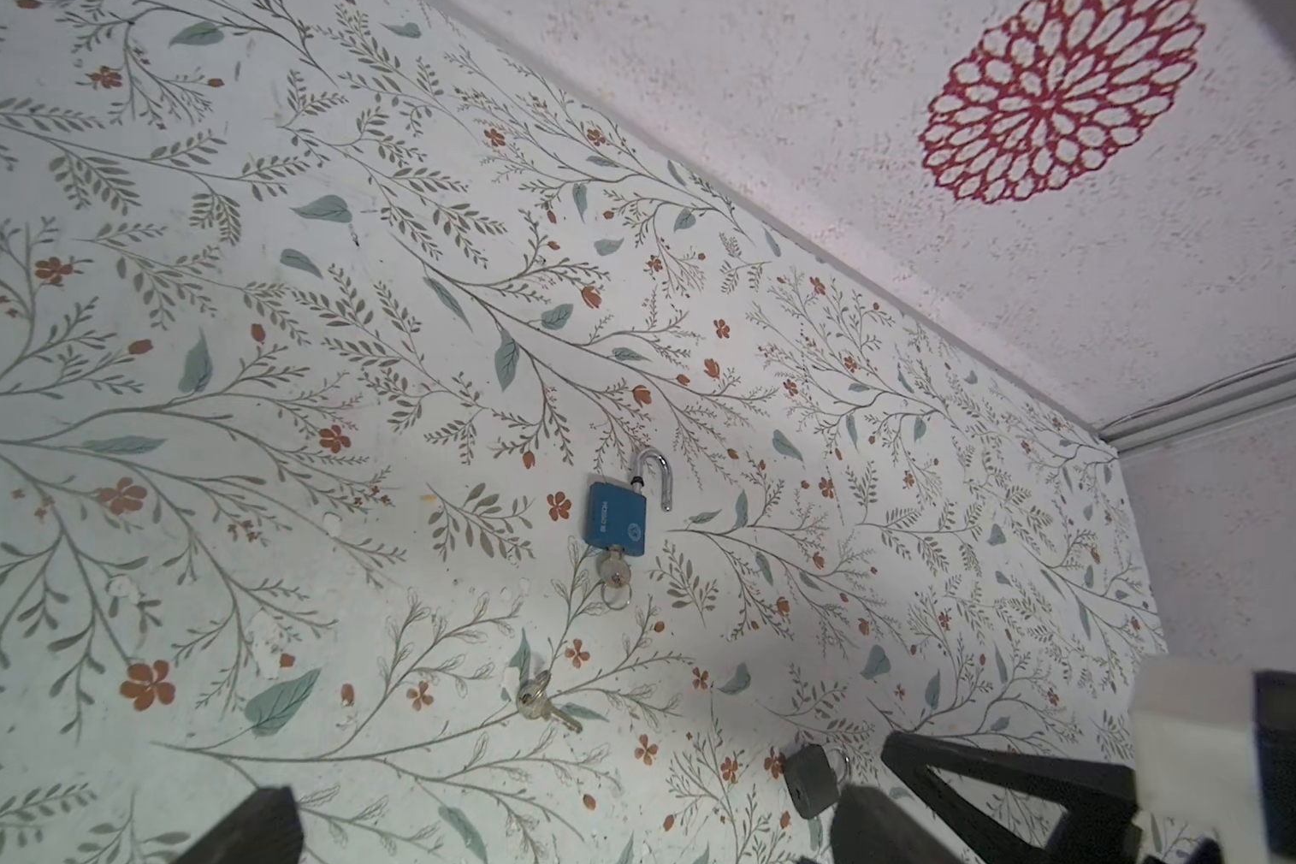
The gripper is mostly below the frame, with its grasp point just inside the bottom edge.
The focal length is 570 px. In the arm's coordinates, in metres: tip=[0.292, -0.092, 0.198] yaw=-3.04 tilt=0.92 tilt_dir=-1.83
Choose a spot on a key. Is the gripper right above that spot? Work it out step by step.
Key: pixel (538, 707)
Where the gripper would land: (377, 764)
Error right in the image ≈ 0.078 m
Error up in the image ≈ 0.023 m
Image right, in the arm's axes = (cos(yaw), sin(yaw)) = (cos(-3.04), sin(-3.04)) = (-0.995, -0.101)
Image up, in the arm's axes = (-sin(yaw), cos(yaw)) = (0.101, -0.995)
Move = error right · image right + error up · image up = 0.078 · (-0.995, -0.101) + 0.023 · (0.101, -0.995) = (-0.075, -0.031) m
Target = tip + move = (0.292, -0.092) + (-0.075, -0.031) = (0.217, -0.123) m
Distance to move = √((-0.075)² + (-0.031)²) = 0.081 m
Lined up (within 0.02 m)? 0.081 ≥ 0.02, so no
